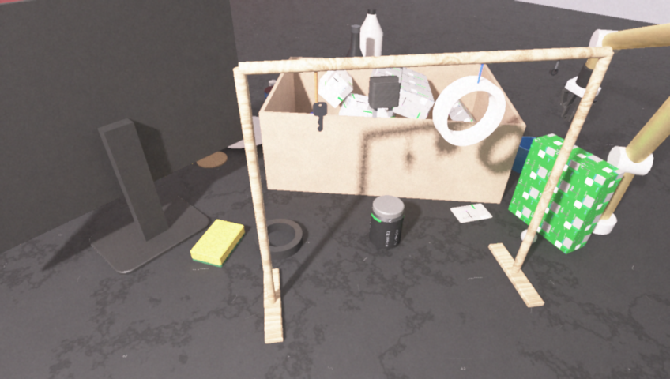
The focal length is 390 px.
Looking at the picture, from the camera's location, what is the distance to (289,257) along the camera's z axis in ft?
2.735

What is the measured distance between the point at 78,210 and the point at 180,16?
1.369 ft

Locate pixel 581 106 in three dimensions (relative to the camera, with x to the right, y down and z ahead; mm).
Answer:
(364, -123, 573)

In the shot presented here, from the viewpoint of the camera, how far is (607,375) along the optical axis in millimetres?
631

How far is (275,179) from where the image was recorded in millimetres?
1007

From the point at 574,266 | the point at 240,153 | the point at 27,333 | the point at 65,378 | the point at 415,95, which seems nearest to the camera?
the point at 65,378

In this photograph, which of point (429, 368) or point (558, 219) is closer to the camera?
point (429, 368)

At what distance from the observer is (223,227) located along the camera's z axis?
0.867 metres

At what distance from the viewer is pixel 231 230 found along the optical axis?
859 millimetres

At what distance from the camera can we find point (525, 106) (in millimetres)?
1459

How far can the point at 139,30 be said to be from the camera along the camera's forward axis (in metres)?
0.695

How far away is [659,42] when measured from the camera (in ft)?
2.450

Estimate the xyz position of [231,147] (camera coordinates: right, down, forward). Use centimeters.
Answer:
(-30.9, -12.7, 116.2)

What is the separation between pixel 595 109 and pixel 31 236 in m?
1.728

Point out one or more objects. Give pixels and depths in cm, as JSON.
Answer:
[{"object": "jar", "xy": [386, 222], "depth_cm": 80.2}, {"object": "charger", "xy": [384, 93], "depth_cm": 51.2}, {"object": "key", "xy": [320, 113], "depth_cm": 51.1}, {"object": "sponge", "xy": [218, 243], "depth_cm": 82.5}]

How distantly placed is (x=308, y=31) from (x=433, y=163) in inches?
63.49

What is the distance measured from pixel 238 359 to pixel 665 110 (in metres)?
0.861
